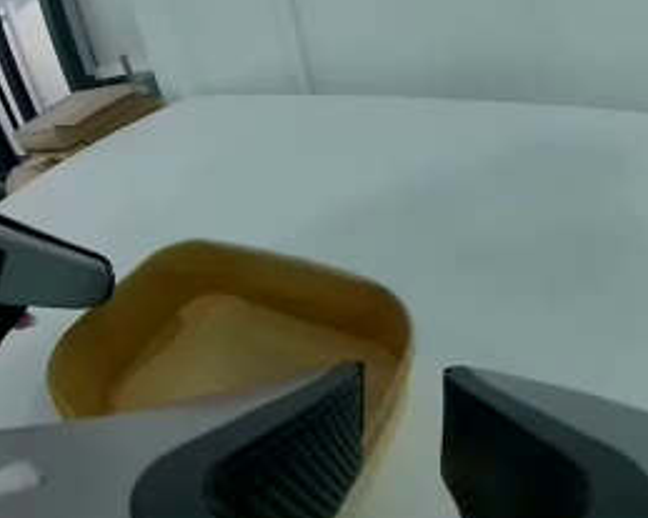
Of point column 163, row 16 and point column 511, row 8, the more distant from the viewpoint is point column 163, row 16.
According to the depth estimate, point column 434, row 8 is forty-two centimetres from the camera.
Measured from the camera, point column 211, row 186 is forty centimetres away.
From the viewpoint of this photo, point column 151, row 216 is thirty-nine centimetres away.
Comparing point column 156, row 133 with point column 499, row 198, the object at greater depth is point column 156, row 133.
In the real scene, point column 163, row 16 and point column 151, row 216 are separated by fifty centimetres, point to point.
